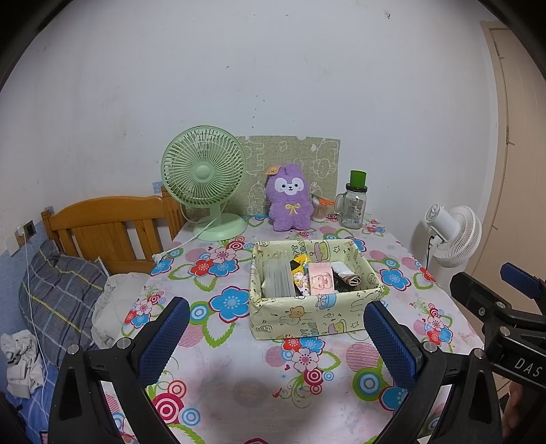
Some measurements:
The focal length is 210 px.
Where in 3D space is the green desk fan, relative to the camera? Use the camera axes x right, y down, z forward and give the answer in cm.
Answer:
(-16.7, -13.6, 46.8)
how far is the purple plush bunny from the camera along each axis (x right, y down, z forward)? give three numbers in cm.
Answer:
(4.5, -11.0, 62.1)
